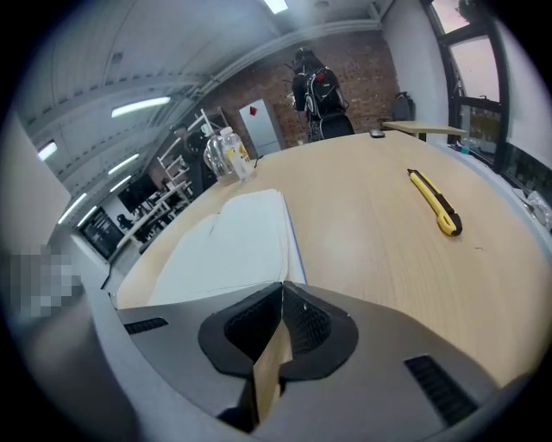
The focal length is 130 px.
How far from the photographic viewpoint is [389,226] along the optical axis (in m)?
0.131

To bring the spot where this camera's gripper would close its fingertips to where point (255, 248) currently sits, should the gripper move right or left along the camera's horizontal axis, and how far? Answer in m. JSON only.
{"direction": "left", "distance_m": 0.026}

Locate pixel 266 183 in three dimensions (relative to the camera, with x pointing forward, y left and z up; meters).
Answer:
(0.375, 0.046, 0.108)

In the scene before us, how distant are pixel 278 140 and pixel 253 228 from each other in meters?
2.652

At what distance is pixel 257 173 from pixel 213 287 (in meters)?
0.447

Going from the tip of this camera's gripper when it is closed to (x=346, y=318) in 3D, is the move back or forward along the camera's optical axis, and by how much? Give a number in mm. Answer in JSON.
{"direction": "back", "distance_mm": 51}

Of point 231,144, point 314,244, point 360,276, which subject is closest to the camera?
point 360,276

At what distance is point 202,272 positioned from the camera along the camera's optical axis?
16.5 cm

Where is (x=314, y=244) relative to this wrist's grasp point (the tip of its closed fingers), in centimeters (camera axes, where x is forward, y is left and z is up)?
(4.9, -4.7, 2.3)

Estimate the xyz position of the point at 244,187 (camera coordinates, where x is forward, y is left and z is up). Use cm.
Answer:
(41.6, 12.3, 10.7)

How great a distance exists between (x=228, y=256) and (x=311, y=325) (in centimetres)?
13.7

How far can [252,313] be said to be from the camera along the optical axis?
7.1 cm

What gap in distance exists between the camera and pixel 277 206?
232 mm

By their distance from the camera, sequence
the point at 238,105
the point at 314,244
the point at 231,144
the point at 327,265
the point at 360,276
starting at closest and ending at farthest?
1. the point at 360,276
2. the point at 327,265
3. the point at 314,244
4. the point at 231,144
5. the point at 238,105

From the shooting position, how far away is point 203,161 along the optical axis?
0.626 metres

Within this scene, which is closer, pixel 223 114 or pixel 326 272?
pixel 326 272

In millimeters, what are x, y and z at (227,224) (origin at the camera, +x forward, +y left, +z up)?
(232, 101, -7)

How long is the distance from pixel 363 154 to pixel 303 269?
37.3 cm

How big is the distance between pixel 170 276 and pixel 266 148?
108.76 inches

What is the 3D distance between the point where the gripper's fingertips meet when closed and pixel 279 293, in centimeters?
1.2

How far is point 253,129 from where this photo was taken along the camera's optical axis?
224.1cm

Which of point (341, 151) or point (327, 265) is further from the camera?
point (341, 151)

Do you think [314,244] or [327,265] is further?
[314,244]

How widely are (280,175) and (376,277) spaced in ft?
1.147

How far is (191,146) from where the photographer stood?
63.3 cm

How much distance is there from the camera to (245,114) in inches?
80.90

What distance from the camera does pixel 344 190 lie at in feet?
0.711
